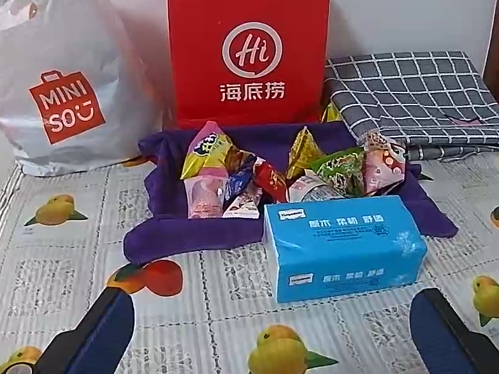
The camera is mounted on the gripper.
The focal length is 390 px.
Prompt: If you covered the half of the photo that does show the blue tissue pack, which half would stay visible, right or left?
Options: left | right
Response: left

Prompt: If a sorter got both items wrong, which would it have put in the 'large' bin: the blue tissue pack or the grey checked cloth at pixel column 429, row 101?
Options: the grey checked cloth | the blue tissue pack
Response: the blue tissue pack

